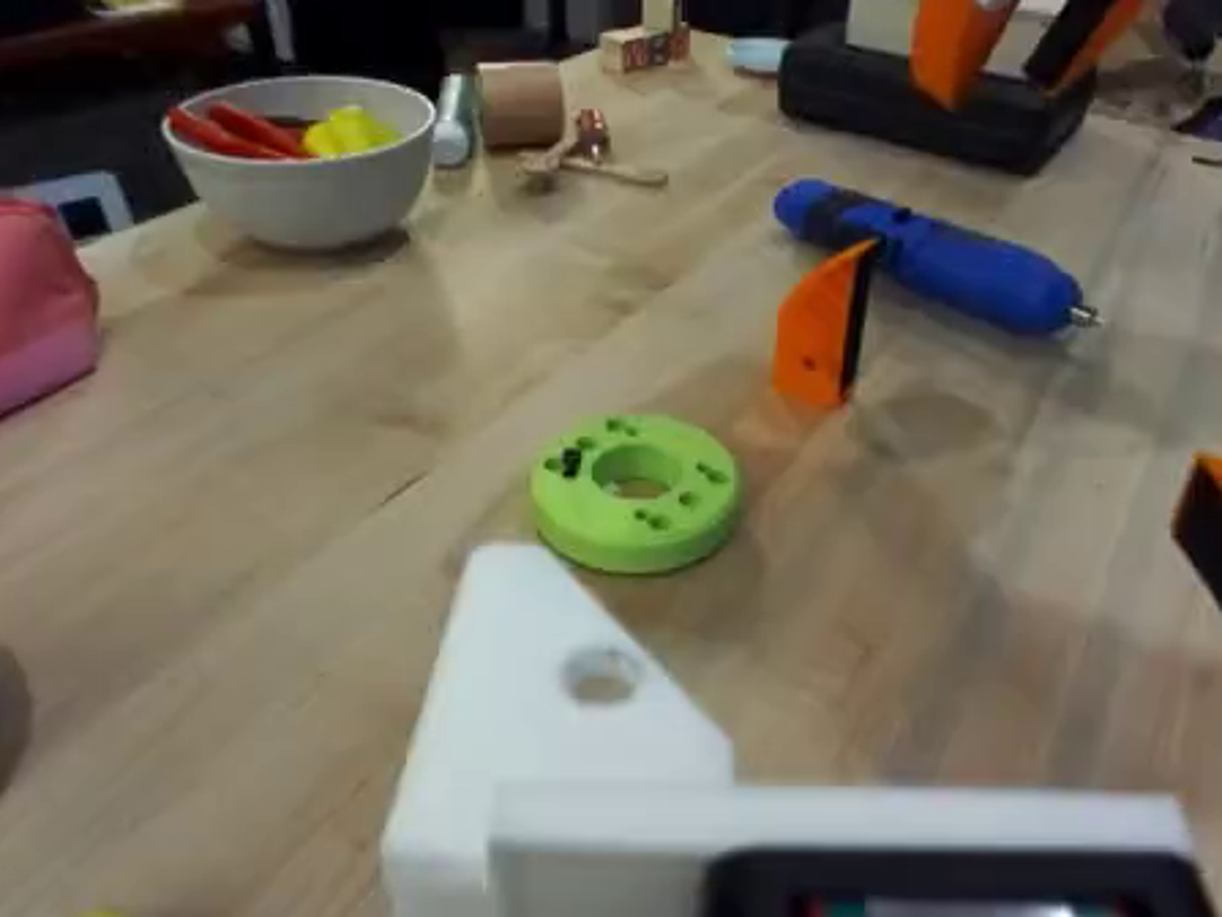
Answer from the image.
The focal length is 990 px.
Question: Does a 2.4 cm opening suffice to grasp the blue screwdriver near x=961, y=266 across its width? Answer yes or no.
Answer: No

